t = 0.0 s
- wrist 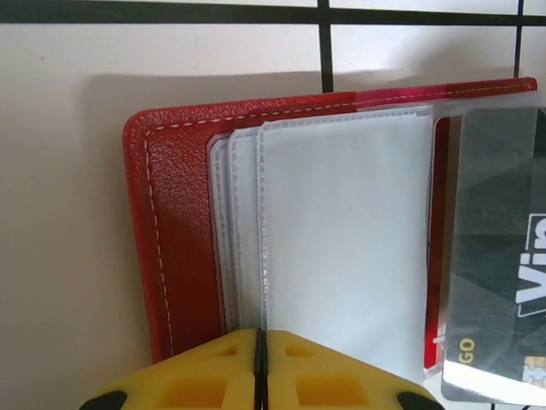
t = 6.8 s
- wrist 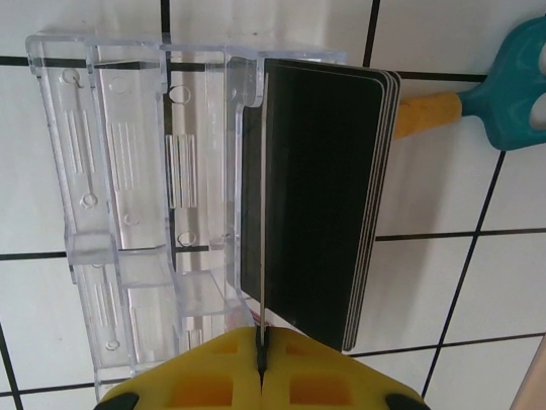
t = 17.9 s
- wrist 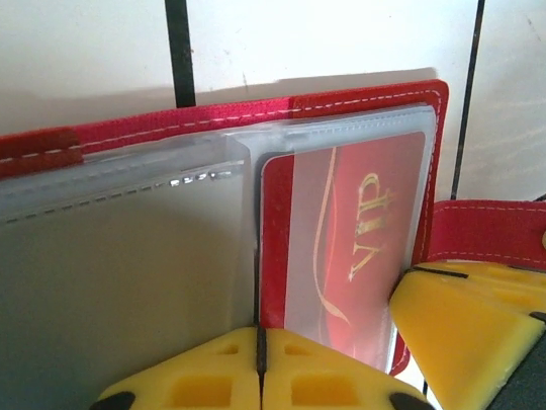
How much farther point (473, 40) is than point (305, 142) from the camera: 42 millimetres.
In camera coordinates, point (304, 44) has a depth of 85 millimetres.
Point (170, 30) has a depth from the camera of 67 millimetres.
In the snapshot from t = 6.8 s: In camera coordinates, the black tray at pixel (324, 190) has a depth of 111 millimetres.
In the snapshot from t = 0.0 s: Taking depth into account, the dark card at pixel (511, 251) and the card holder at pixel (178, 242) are 87 millimetres apart.
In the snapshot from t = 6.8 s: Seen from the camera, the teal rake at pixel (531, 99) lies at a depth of 229 millimetres.
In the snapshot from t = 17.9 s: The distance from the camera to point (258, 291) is 89 millimetres.
